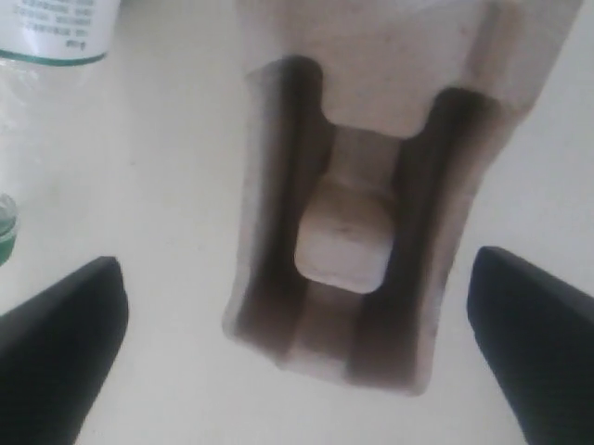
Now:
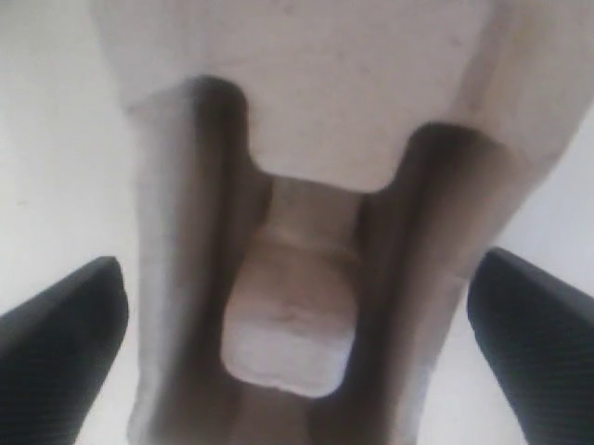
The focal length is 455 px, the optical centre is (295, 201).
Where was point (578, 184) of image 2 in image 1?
[570, 153]
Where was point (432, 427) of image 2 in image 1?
[453, 364]
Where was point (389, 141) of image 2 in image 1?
[419, 99]
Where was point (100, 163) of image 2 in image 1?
[194, 138]
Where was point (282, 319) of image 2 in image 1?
[341, 230]
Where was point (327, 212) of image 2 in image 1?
[373, 162]
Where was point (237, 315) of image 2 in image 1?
[309, 228]
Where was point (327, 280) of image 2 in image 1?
[372, 208]
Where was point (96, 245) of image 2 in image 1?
[185, 204]
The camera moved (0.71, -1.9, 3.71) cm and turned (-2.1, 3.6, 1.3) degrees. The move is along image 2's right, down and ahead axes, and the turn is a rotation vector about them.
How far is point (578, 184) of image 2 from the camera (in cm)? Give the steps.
Same point in image 1: (570, 153)
Lens distortion: small
Corrected for the turn = (570, 153) rotated by (2.1, -3.6, -1.3) degrees = (532, 132)
Shift in y = 132 - 184 = -52 px
Pixels from centre = 132 - 201 = -69 px
Depth = (focal length * move down - pixels from centre * move ahead) / shift = (455 * (-1.9) - (-69) * 3.71) / (-52) = (-864.5 - (-255.99)) / (-52) = -608.51 / (-52) = 11.7 cm
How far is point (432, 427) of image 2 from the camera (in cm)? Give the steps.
Same point in image 1: (453, 364)
Lens distortion: small
Corrected for the turn = (453, 364) rotated by (2.1, -3.6, -1.3) degrees = (423, 339)
Shift in y = 339 - 427 = -88 px
Pixels from centre = 339 - 201 = 138 px
Depth = (focal length * move down - pixels from centre * move ahead) / shift = (455 * (-1.9) - 138 * 3.71) / (-88) = (-864.5 - 511.98) / (-88) = -1376.48 / (-88) = 15.6 cm
